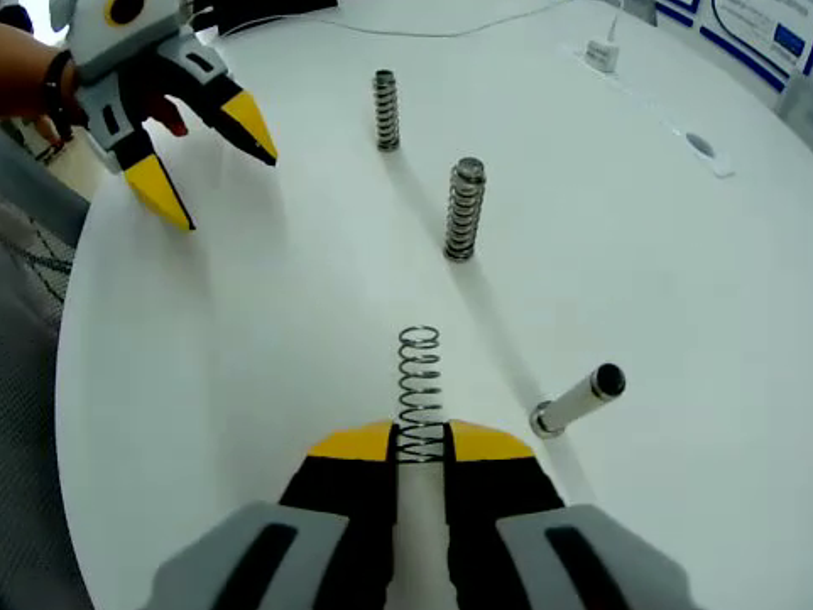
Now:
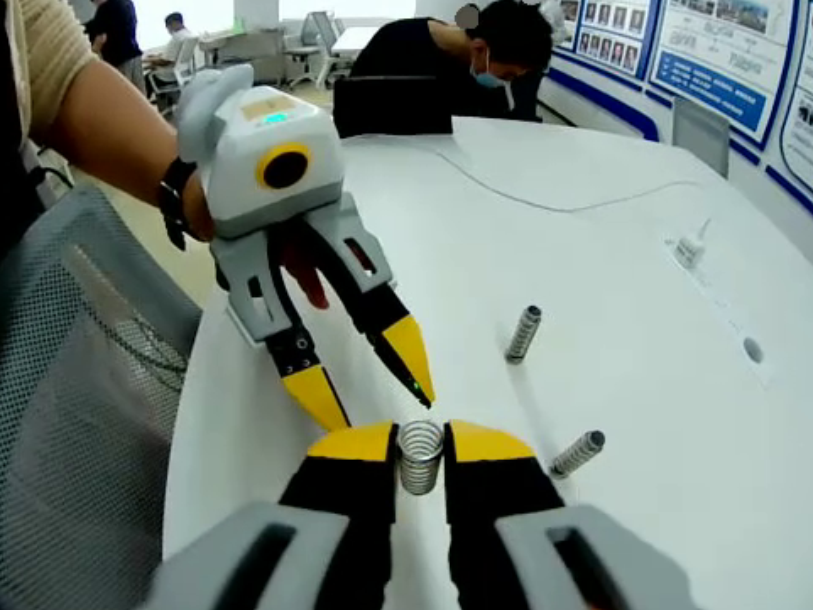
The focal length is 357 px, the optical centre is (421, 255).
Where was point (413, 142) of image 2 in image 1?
[295, 19]
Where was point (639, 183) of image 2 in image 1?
[544, 17]
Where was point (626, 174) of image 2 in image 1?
[528, 12]
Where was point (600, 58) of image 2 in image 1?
out of view
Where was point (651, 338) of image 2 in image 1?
[563, 122]
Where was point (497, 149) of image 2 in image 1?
[384, 7]
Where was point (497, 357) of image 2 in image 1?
[368, 149]
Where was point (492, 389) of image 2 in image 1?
[362, 178]
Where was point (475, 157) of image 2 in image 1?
[359, 16]
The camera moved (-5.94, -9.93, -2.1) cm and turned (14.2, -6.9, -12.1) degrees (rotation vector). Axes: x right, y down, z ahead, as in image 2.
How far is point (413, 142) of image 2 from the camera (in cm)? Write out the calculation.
In image 1: (295, 19)
Lens distortion: too large to triangulate
Estimated depth ≈ 61.7 cm
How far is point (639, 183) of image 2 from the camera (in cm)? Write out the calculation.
In image 1: (544, 17)
Lens distortion: too large to triangulate
Estimated depth ≈ 59.7 cm
